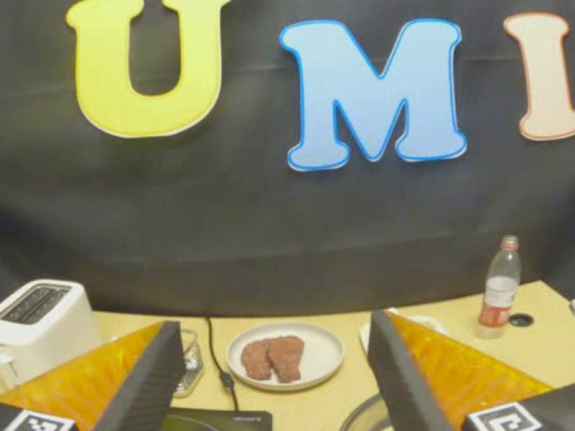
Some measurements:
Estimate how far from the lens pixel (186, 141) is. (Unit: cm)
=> 75.0cm.
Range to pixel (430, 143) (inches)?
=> I'd say 30.4in.
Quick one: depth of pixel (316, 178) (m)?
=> The depth is 0.785m.
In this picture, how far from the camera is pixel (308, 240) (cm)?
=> 83.3cm, roughly.
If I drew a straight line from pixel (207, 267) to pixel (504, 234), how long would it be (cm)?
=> About 66.3cm apart.
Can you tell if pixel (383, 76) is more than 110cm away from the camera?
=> nope
